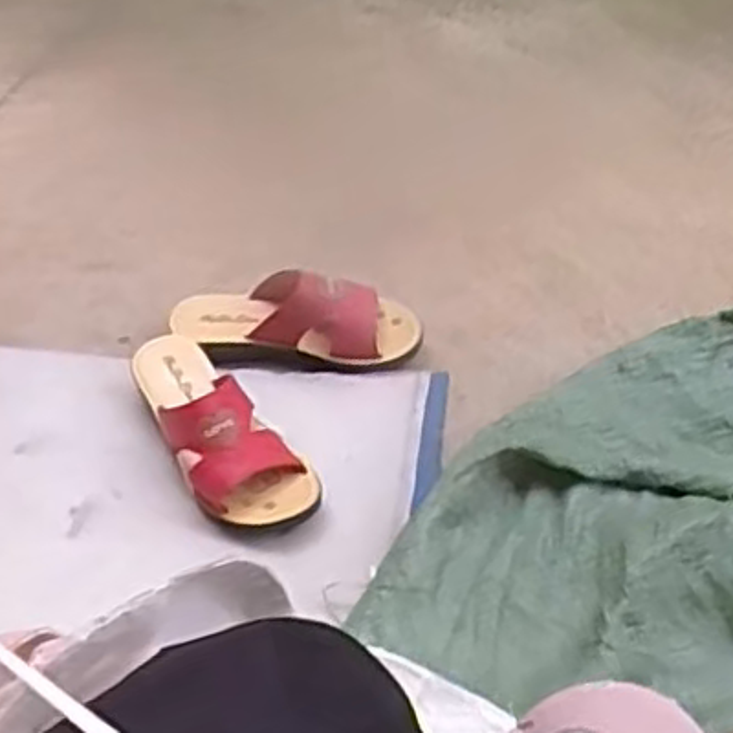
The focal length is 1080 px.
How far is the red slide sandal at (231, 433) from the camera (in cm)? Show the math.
Edge pixels: (138, 347), (290, 524)
True size ≈ 19.6 cm
Size in pixels = √((290 − 138)² + (524 − 347)²) = 233 px
Distance = focal length × true size ÷ size in pixels = 1080 × 19.6 ÷ 233 = 90.8 cm
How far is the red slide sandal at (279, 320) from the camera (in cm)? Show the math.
Edge pixels: (172, 308), (422, 328)
True size ≈ 23.2 cm
Size in pixels = √((422 − 172)² + (328 − 308)²) = 251 px
Distance = focal length × true size ÷ size in pixels = 1080 × 23.2 ÷ 251 = 99.8 cm
